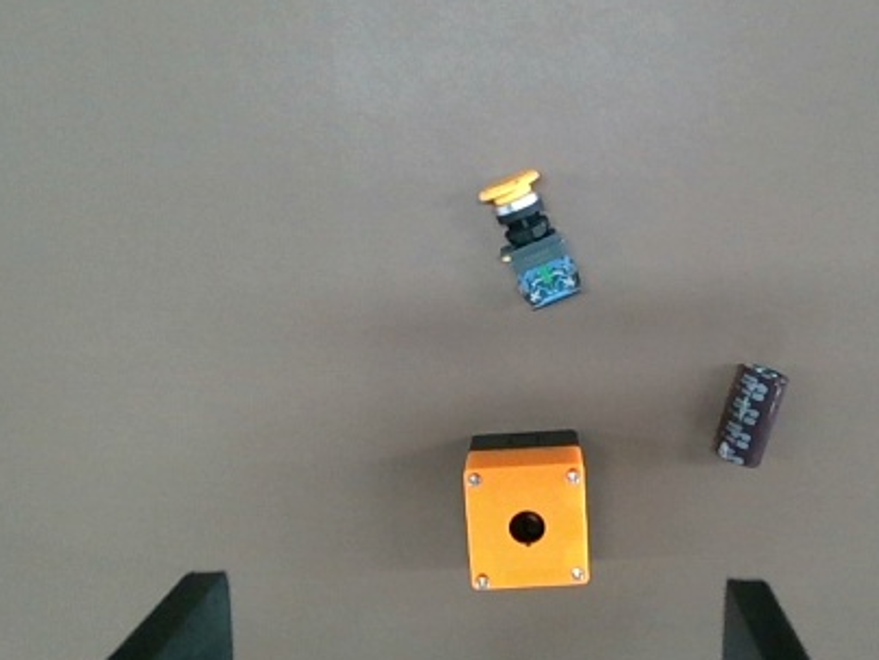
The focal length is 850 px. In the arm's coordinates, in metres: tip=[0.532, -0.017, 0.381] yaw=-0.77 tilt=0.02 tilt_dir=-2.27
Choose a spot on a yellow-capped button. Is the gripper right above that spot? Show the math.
Yellow-capped button: at (529, 240)
Spot straight below the gripper: (517, 303)
Offset right in the picture ~ 0.009 m
Offset up in the picture ~ 0.042 m
Picture right, in the arm's axes = (cos(yaw), sin(yaw)) = (cos(-0.77), sin(-0.77)) = (0.718, -0.696)
Picture up, in the arm's axes = (-sin(yaw), cos(yaw)) = (0.696, 0.718)
Move = offset right * picture right + offset up * picture up = 0.009 * (0.718, -0.696) + 0.042 * (0.696, 0.718) = (0.036, 0.024) m
New position = tip + move = (0.532, -0.017) + (0.036, 0.024) = (0.568, 0.007) m
Length of the move = sqrt(0.036**2 + 0.024**2) = 0.043 m
Lined up (within 0.02 m)? 0.043 >= 0.02, so no
